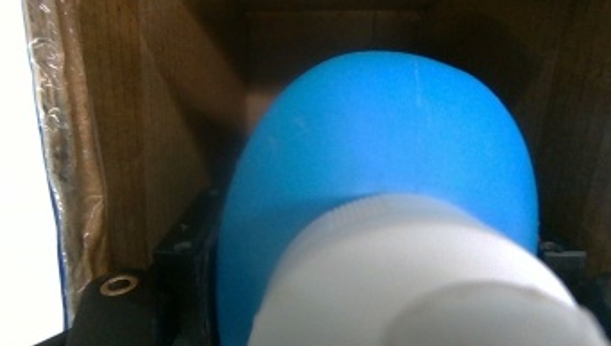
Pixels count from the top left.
Is the blue bottle at x=378, y=156 nearer to the camera than the point at x=163, y=90, or the other way round?
The blue bottle at x=378, y=156, it seems.
What distance separates the blue bottle at x=378, y=156 from the point at x=79, y=269? [centimeters]
Around 6 cm.
Quick one: depth of the point at x=79, y=269? [centimeters]
Depth: 7 cm.
How far is the point at x=79, y=251 located from the point at x=568, y=104? [centimeters]
roughly 10 cm
